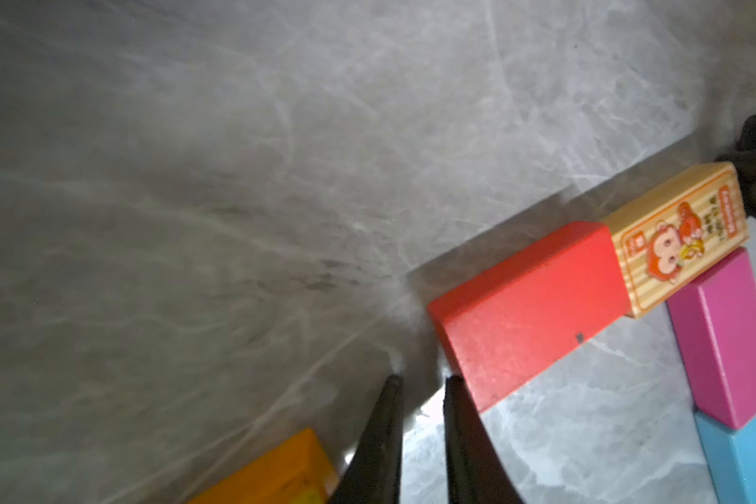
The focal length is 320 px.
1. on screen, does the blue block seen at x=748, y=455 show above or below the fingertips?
Below
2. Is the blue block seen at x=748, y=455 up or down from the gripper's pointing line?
down
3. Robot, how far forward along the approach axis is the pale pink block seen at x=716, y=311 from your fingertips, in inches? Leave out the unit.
1
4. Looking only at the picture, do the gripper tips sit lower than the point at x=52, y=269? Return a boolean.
True
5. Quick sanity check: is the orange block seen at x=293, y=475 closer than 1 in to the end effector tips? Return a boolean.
False
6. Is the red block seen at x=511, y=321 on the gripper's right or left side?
right
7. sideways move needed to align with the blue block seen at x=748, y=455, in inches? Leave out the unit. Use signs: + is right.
5
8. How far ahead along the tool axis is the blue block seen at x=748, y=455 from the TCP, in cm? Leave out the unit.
1
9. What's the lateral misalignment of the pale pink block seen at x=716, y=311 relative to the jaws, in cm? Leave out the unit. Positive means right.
11
